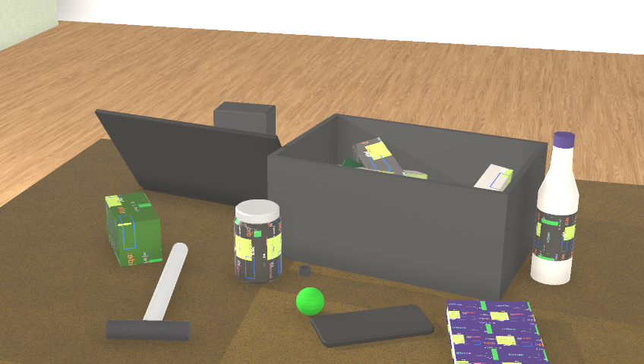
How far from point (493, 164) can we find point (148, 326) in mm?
651

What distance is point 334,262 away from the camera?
59.51 inches

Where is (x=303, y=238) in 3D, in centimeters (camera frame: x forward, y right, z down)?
(152.2, -2.9, 8.9)

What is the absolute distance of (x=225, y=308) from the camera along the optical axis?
1392 millimetres

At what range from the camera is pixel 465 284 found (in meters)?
1.428

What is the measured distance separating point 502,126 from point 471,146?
2.831 meters

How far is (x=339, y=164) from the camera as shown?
5.709 feet

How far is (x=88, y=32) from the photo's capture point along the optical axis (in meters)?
6.224

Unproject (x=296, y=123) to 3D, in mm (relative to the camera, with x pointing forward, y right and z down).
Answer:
(4406, -116, -268)

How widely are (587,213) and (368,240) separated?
19.19 inches

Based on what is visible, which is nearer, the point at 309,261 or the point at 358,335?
the point at 358,335

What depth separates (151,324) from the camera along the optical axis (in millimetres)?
1294

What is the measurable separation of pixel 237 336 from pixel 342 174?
30.0cm

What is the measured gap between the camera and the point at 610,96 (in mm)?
4876

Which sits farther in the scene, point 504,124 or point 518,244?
point 504,124

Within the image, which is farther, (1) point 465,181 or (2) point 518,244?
(1) point 465,181

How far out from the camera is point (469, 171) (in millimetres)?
1639
